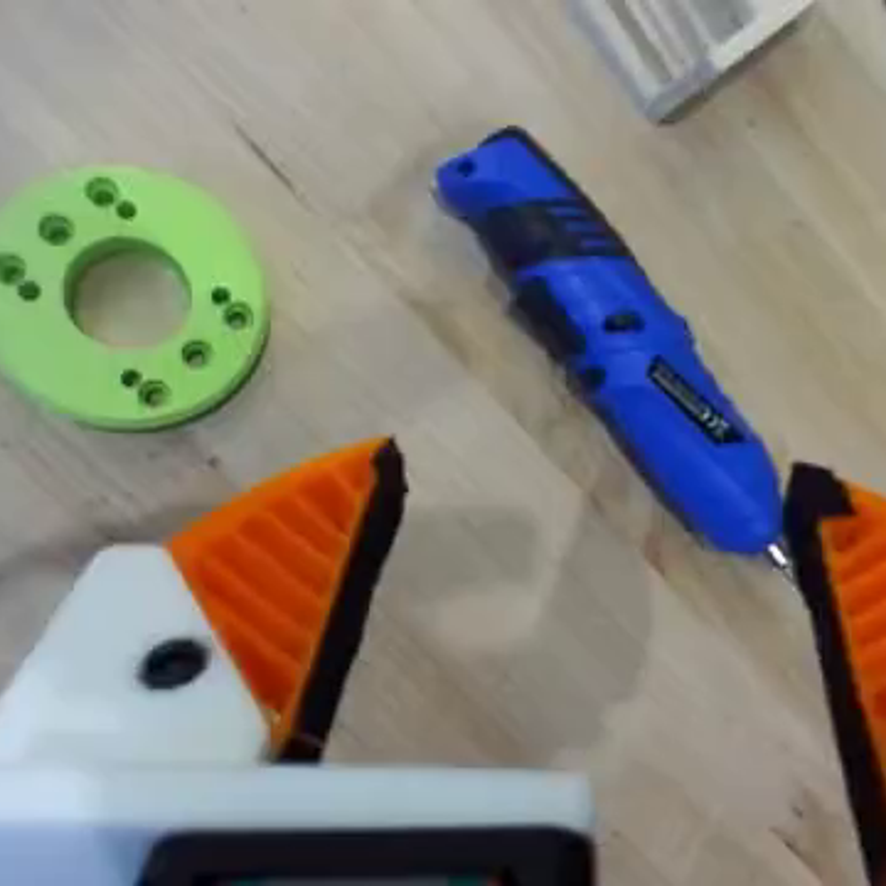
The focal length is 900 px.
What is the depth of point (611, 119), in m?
0.403
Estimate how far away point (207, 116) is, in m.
0.331
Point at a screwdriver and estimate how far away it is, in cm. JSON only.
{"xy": [604, 345], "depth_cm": 35.2}
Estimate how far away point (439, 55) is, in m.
0.371
